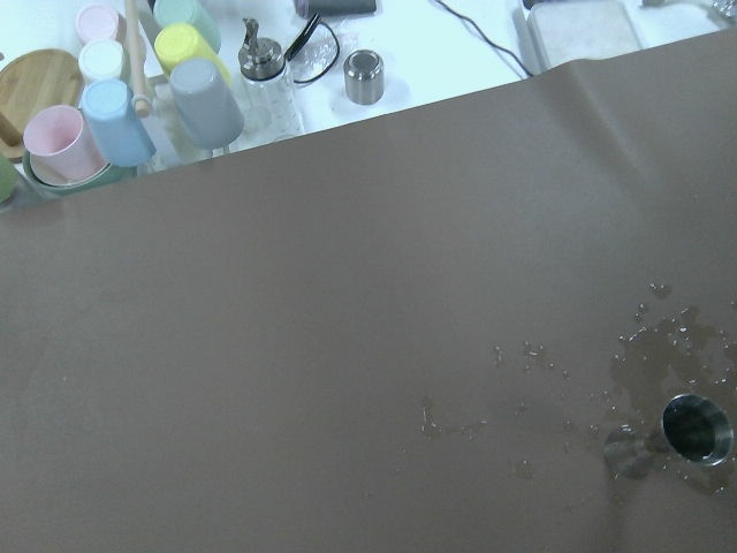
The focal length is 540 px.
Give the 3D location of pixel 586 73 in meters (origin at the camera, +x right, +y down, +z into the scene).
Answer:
(0.263, -0.250, 0.647)

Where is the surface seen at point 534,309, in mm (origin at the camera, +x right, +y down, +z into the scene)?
(163, 29, 527)

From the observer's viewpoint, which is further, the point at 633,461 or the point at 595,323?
the point at 595,323

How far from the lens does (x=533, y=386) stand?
19.46 inches

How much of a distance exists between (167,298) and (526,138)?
434mm

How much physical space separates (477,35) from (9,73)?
0.73 meters

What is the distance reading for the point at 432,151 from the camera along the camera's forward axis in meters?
0.61

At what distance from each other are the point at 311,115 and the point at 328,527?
556mm

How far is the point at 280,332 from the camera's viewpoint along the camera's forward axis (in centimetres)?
52.8

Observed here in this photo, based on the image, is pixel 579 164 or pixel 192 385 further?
pixel 579 164

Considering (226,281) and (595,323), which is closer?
(595,323)

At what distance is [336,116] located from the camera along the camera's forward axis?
777 millimetres

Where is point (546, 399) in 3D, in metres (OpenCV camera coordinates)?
(0.162, 0.109, 0.489)

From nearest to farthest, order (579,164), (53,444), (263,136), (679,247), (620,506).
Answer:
(620,506) < (53,444) < (679,247) < (579,164) < (263,136)

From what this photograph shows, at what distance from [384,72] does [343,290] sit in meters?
0.42

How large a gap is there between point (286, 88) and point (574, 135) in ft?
1.12

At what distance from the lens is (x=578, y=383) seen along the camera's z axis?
1.620 ft

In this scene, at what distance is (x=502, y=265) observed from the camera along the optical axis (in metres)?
0.55

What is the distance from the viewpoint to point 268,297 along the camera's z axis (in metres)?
0.55

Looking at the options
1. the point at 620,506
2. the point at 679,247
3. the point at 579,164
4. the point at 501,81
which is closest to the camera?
the point at 620,506

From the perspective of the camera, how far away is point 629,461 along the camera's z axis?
463 mm

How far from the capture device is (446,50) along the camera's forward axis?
82.6cm

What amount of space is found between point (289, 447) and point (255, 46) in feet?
1.39
